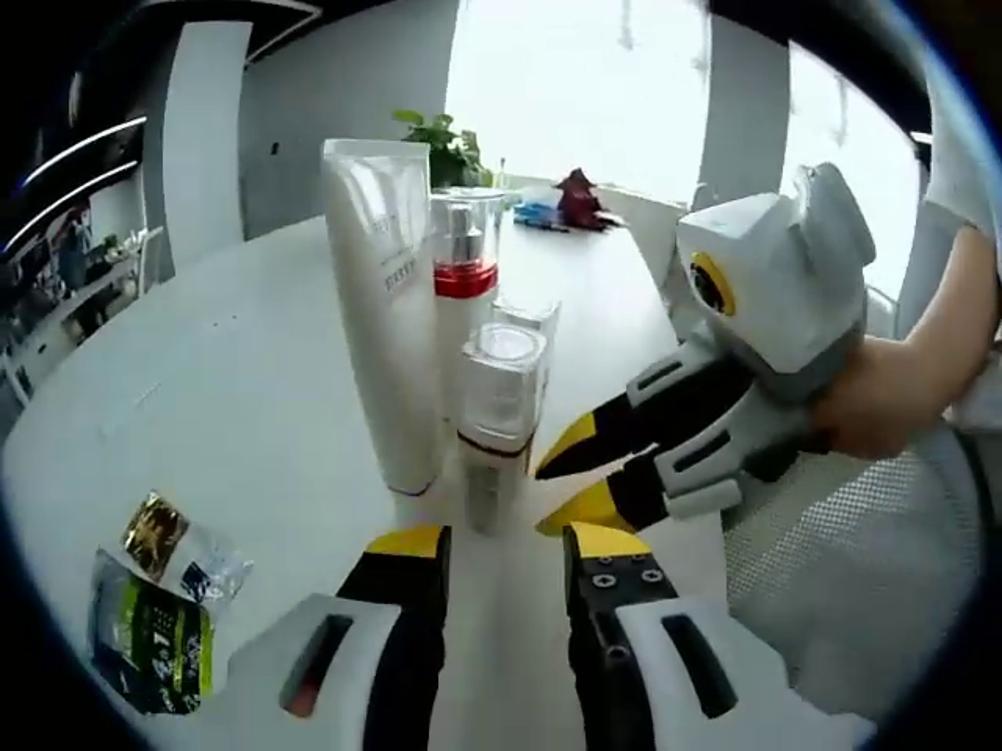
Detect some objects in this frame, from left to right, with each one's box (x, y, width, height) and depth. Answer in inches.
white squeeze tube: [321, 139, 121, 360]; 3.2 in
green potted plant: [393, 110, 100, 79]; 27.8 in
clear bottle with red band: [431, 188, 75, 233]; 5.5 in
dark red cloth: [557, 169, 49, 61]; 36.9 in

